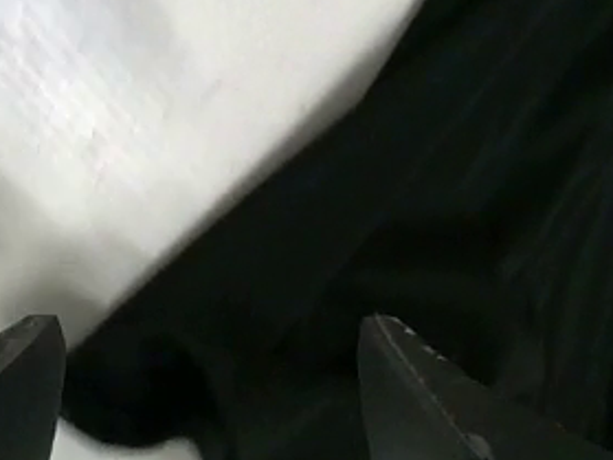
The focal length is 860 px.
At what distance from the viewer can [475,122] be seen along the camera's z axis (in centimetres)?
26.0

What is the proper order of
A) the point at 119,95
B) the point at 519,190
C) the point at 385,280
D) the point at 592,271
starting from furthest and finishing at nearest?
the point at 592,271 > the point at 519,190 > the point at 385,280 > the point at 119,95

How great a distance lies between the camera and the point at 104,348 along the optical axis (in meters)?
0.184

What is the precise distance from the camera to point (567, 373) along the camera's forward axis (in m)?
0.370

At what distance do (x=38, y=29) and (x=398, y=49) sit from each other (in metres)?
0.105

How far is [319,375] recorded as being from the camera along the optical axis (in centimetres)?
23.3

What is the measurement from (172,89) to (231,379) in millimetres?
72

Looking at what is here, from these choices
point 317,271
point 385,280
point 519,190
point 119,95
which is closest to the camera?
point 119,95

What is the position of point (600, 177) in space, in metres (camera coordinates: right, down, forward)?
(0.110, -0.020, 0.331)

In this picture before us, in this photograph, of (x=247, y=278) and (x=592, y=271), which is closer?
(x=247, y=278)

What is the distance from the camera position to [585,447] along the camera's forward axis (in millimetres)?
89

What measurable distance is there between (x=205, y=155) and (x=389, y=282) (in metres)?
0.080

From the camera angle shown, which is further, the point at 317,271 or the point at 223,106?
the point at 317,271

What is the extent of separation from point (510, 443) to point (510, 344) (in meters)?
0.210

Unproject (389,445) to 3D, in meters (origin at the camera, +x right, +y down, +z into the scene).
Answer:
(0.012, 0.031, 0.124)

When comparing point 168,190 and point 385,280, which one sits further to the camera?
point 385,280

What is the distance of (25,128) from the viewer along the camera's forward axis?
158 millimetres

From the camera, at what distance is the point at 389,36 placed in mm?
226

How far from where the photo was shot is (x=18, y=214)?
0.163 m

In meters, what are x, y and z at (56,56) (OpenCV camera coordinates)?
(-0.047, -0.033, 0.158)

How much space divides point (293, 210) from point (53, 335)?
3.33 inches

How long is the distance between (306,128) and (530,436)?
0.133 m

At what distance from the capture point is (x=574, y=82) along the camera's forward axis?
0.295m
